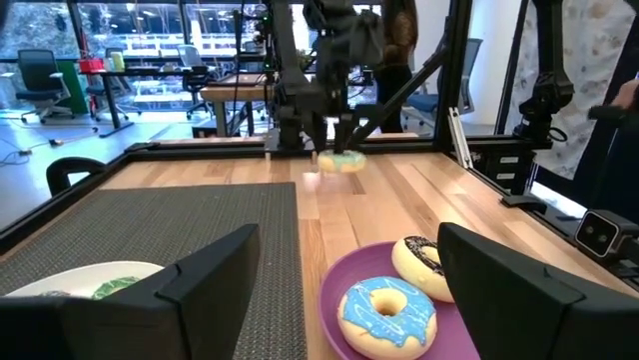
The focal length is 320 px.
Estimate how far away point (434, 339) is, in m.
0.275
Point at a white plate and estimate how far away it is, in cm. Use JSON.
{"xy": [78, 281], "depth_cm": 32.5}
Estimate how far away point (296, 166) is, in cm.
68.9
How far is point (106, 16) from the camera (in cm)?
367.5
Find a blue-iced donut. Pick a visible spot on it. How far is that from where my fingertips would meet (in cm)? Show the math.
Where the fingertips would meet: pixel (351, 240), depth ~ 11.0 cm
Blue-iced donut: pixel (386, 319), depth ~ 26.1 cm
Ahead = object depth - fingertip depth = 26.1 - 11.0 = 15.1 cm
Right of the fingertips ~ 4.2 cm
Down from the fingertips ~ 9.0 cm
Straight-line distance = sqrt(ahead**2 + right**2 + down**2) = sqrt(15.1**2 + 4.2**2 + 9.0**2) = 18.1 cm
